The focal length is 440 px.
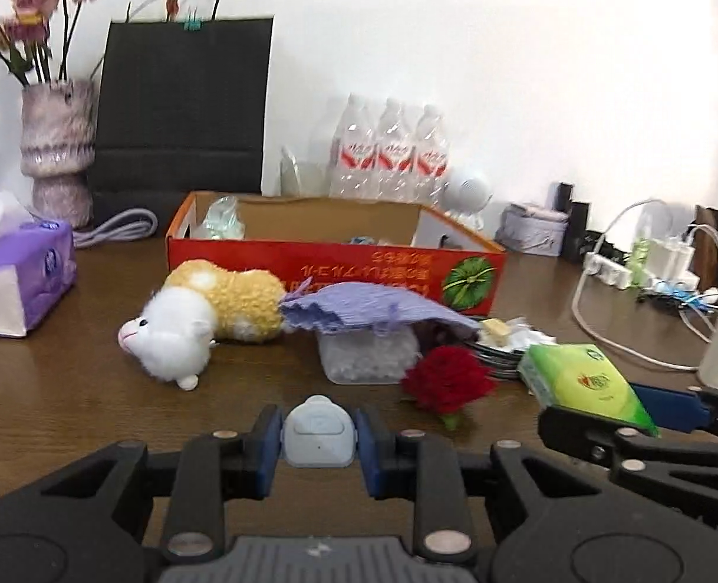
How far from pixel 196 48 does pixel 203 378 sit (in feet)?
1.571

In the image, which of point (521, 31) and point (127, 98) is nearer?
point (127, 98)

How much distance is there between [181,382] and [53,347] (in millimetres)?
126

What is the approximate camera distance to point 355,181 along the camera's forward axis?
2.241 ft

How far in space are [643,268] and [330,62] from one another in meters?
0.633

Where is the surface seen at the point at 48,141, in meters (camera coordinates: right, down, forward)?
(-0.445, -0.226, 0.499)

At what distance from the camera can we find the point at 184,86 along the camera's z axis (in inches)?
20.98

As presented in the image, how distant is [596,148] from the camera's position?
0.786 metres

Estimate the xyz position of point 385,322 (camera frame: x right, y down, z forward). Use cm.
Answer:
(1.7, 2.0, 27.7)

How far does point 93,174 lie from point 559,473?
2.161 ft

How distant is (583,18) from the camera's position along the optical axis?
2.221 ft

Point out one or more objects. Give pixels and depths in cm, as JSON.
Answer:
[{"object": "plush toy", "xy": [198, 317], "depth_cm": 28.8}, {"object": "green tissue pack", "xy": [588, 382], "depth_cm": 17.9}, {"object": "small pale blue gadget", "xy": [319, 431], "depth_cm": 12.4}, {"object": "black paper bag", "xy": [183, 101], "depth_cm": 53.9}, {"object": "purple cloth", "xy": [370, 308], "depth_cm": 28.0}, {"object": "red cardboard box", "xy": [334, 266], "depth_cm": 38.8}]

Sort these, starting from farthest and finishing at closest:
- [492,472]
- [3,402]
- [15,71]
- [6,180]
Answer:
[6,180] → [15,71] → [3,402] → [492,472]

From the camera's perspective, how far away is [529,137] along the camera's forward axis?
756mm

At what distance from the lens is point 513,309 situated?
487 millimetres

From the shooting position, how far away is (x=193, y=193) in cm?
53.7

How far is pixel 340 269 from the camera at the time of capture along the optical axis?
1.283ft

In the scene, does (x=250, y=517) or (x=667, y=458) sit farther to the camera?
(x=250, y=517)
